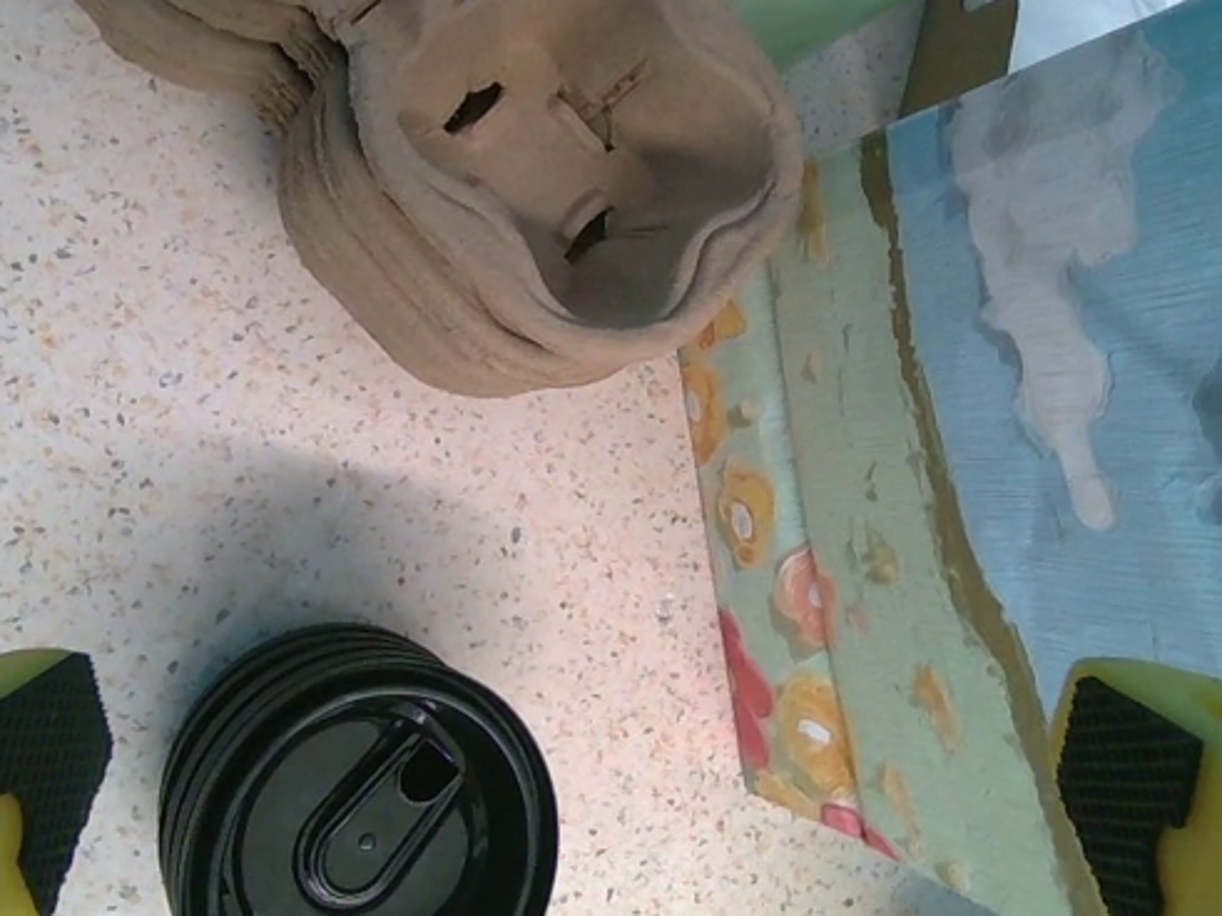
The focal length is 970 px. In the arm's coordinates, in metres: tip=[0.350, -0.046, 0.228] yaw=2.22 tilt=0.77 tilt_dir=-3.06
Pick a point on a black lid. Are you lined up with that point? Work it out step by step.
Black lid: at (354, 797)
Spot straight below the gripper: (236, 562)
Error right in the image: about 0.023 m
Error up in the image: about -0.055 m
Image right, in the arm's axes = (cos(yaw), sin(yaw)) = (cos(2.22), sin(2.22)) = (-0.605, 0.797)
Image up, in the arm's axes = (-sin(yaw), cos(yaw)) = (-0.797, -0.605)
Move = error right * image right + error up * image up = 0.023 * (-0.605, 0.797) + (-0.055) * (-0.797, -0.605) = (0.030, 0.052) m
New position = tip + move = (0.350, -0.046) + (0.030, 0.052) = (0.380, 0.006) m
Length of the move = sqrt(0.030^2 + 0.052^2) = 0.060 m
Lined up (within 0.02 m)? 0.060 >= 0.02, so no
